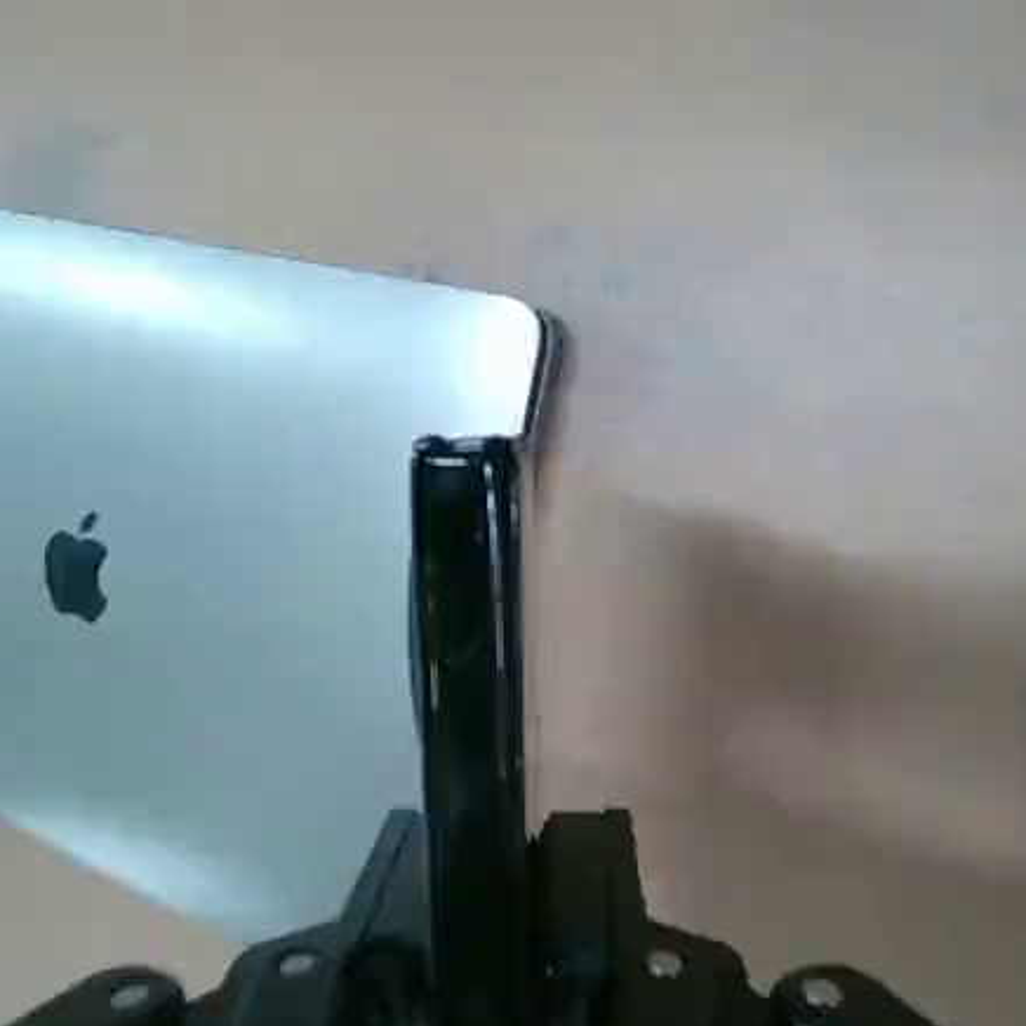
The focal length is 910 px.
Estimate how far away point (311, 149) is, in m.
0.26
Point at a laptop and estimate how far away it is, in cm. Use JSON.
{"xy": [109, 483], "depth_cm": 29.1}
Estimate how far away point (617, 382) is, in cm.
23.0
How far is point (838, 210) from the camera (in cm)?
20.6
